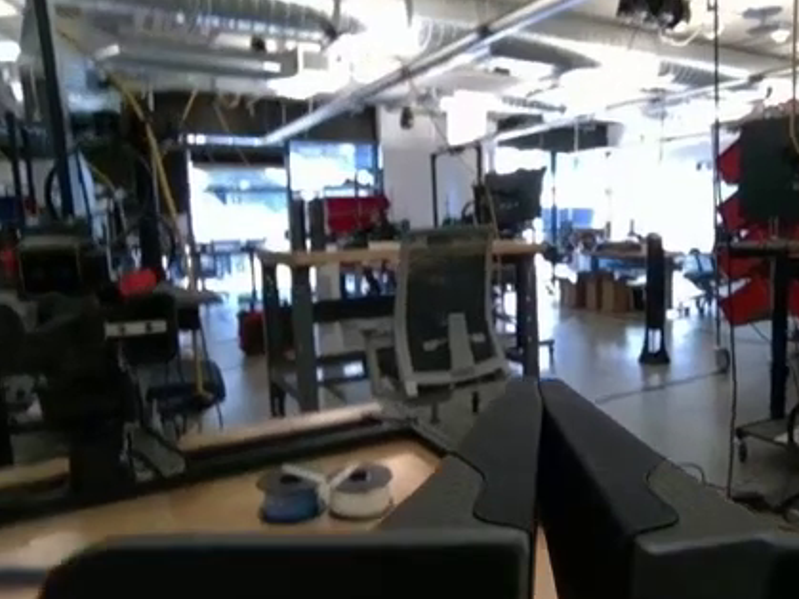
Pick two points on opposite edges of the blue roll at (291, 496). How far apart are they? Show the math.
Real size ≈ 5.4 cm
Endpoints: (264, 498), (320, 494)
Size in the image = sqrt((320 - 264)^2 + (498 - 494)^2) = 56 px
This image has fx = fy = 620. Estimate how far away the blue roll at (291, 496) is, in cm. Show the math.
Depth = focal length * real size / size in the image = 620 * 5.4 / 56 = 59.8 cm
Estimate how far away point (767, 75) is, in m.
5.284
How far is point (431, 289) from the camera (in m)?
2.536
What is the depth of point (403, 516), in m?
0.060
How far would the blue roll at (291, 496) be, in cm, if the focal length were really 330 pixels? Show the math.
Depth = focal length * real size / size in the image = 330 * 5.4 / 56 = 31.8 cm
